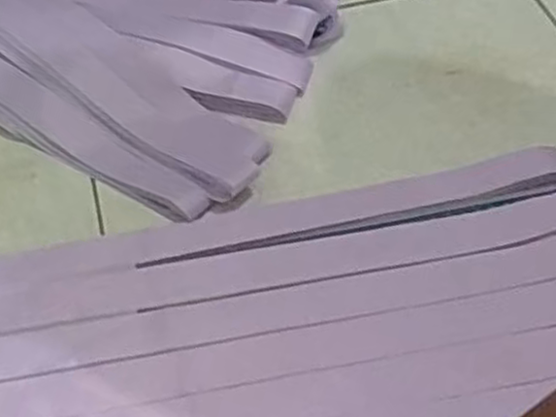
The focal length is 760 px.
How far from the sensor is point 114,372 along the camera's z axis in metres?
0.438

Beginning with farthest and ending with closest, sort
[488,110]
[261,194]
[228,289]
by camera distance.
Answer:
[488,110] → [261,194] → [228,289]

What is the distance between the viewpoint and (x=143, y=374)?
43.8 centimetres

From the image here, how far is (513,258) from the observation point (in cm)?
48.8

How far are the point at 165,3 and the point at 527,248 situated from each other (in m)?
0.329

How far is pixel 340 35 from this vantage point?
2.037 ft

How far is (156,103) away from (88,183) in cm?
7.9

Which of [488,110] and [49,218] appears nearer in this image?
[49,218]

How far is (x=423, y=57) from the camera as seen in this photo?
24.27 inches

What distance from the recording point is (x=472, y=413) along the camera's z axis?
0.428m

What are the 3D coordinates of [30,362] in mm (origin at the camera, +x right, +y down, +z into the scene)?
(-146, 91, 439)

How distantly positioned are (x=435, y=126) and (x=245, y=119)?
0.468ft

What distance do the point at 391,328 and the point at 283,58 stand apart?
231 millimetres

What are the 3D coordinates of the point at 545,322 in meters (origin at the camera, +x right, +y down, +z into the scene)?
(0.159, 0.068, 0.464)

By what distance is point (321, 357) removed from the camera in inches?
17.62

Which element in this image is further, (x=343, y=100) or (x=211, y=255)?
(x=343, y=100)

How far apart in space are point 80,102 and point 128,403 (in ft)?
0.766

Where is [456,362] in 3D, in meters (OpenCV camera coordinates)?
(0.103, 0.089, 0.448)

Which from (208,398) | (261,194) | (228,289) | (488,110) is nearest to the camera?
(208,398)

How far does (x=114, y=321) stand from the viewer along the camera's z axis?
458 millimetres

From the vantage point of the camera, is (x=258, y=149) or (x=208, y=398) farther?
(x=258, y=149)

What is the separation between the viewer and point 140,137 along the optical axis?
0.544m

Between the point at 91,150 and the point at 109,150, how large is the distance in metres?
0.013
